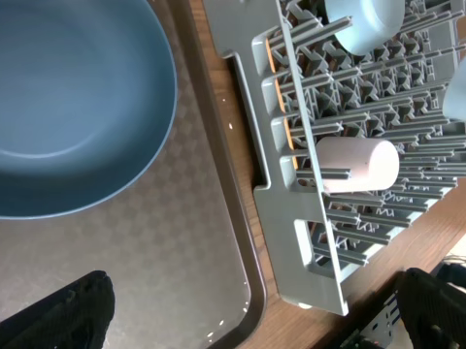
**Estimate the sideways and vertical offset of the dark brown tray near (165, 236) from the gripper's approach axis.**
The alignment correction needed for the dark brown tray near (165, 236) in the gripper's frame is 0.086 m left and 0.120 m down.

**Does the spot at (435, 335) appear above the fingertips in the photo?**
No.

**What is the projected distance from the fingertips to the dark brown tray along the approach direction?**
Estimated 0.183 m.

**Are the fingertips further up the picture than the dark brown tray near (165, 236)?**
No.

